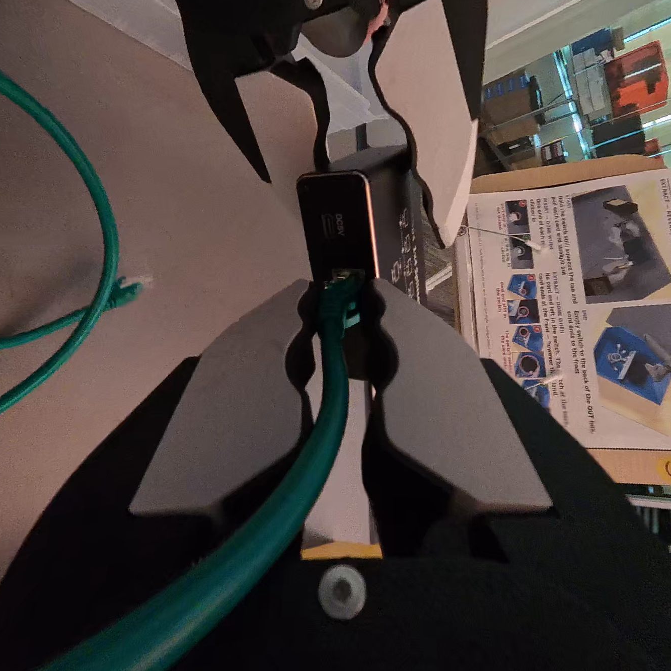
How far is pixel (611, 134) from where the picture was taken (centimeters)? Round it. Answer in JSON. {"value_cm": 361}
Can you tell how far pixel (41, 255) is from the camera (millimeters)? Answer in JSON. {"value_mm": 256}
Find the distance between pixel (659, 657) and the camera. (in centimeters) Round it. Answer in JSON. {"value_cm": 5}
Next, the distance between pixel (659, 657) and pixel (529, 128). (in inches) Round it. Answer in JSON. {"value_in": 161}
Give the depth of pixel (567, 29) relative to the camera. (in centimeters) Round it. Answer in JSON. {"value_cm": 274}
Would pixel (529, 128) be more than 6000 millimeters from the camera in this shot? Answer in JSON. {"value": false}
